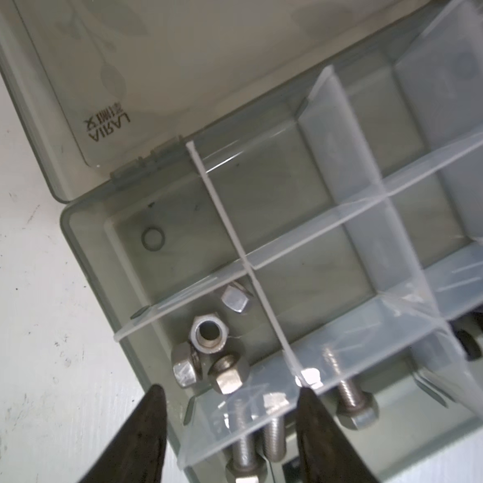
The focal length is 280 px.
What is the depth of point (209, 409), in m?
0.164
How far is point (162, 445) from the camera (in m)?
0.089
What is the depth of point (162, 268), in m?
0.186
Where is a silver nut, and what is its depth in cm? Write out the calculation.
Pixel: (229, 373)
Endpoints: (212, 386), (246, 360)
Size in the image = sqrt((246 - 212)**2 + (386 - 360)**2) = 43 px
Actual size ~ 2.4 cm
Depth = focal length * actual size / size in the image = 280 * 2.4 / 43 = 15.6 cm
